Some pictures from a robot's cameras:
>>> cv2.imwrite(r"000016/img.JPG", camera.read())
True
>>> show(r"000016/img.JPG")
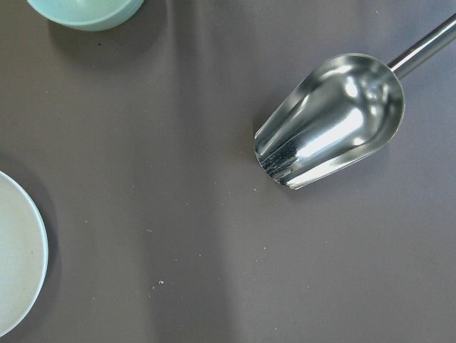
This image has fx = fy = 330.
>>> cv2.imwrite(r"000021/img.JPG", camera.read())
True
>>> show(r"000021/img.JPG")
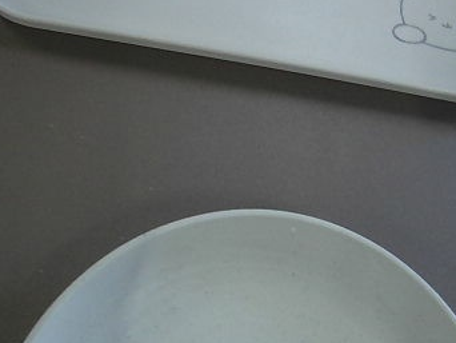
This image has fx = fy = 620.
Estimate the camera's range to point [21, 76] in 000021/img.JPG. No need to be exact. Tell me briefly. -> 11 inches from the camera.
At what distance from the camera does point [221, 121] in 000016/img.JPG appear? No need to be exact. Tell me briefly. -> Close to 14 inches.
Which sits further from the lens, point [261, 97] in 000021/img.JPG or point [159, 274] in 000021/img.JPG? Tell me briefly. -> Point [261, 97] in 000021/img.JPG is more distant.
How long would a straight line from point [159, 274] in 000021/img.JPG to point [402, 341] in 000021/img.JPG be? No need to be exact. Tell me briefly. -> roughly 4 inches
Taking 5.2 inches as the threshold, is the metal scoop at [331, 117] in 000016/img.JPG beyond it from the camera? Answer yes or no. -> yes
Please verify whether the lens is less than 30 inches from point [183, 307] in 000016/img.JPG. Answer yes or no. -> yes
